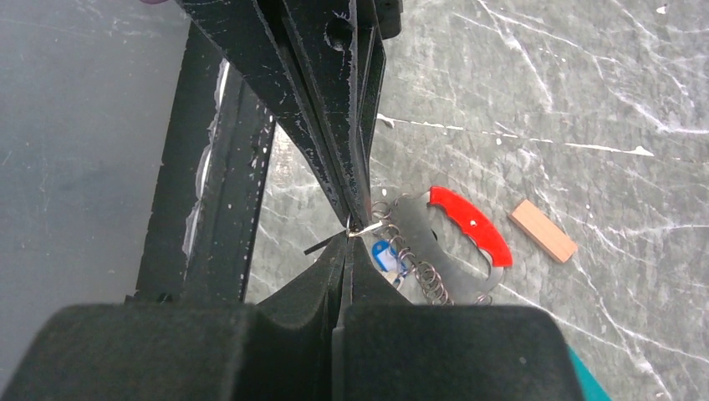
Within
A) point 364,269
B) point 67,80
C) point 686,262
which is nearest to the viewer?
point 364,269

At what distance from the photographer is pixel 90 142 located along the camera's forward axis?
1.353 feet

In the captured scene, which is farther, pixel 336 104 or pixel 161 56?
pixel 161 56

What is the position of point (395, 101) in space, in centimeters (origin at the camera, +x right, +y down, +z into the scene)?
(4.0, -11.3, 42.0)

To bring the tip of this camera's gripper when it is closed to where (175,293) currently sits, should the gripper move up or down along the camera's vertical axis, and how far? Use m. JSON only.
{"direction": "down", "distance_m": 0.084}

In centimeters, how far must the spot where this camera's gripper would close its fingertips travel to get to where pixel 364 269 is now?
4.8

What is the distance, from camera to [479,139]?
413 mm

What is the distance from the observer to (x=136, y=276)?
0.393 meters

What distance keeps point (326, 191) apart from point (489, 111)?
33.6 centimetres

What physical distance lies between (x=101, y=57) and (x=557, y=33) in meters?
0.542

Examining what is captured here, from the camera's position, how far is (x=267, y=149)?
1.355 ft

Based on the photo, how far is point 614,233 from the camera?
0.399 meters

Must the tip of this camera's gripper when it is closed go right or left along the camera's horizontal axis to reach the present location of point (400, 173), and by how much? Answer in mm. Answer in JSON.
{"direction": "right", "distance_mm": 51}

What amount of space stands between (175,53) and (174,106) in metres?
0.066

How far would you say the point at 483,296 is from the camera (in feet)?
1.273

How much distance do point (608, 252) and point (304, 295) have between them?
1.392 feet

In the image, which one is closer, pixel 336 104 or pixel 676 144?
pixel 336 104

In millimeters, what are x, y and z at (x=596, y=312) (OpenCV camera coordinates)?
(255, 122, 388)

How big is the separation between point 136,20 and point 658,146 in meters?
0.629

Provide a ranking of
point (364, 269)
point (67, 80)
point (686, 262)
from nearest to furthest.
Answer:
point (364, 269)
point (686, 262)
point (67, 80)

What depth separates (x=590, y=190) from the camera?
1.328ft

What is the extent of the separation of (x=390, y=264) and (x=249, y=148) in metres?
0.205

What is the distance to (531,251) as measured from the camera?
0.397 metres

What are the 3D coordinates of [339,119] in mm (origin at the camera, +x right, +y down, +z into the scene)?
(-7, -26, 120)

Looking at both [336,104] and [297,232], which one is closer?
[336,104]

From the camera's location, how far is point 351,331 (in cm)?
3.3

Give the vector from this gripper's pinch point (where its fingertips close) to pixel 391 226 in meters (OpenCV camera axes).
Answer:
(0.039, 0.012, 0.250)
